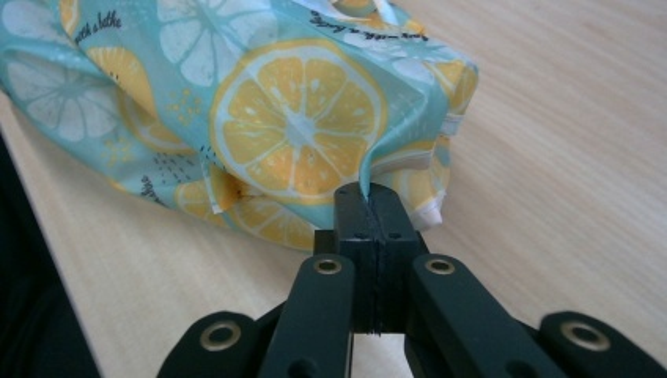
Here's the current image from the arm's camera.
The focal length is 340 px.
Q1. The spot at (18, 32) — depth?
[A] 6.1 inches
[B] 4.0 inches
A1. [A]

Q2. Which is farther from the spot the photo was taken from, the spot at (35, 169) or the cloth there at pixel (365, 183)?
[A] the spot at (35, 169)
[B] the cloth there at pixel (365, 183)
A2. [A]

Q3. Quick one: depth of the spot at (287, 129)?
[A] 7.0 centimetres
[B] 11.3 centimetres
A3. [B]

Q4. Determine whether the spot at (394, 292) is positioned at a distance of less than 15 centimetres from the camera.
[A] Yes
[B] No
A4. [A]

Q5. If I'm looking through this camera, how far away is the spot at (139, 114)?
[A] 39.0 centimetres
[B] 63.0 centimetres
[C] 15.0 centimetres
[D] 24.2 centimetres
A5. [C]

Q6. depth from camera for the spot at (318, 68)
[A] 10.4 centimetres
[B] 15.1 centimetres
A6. [A]

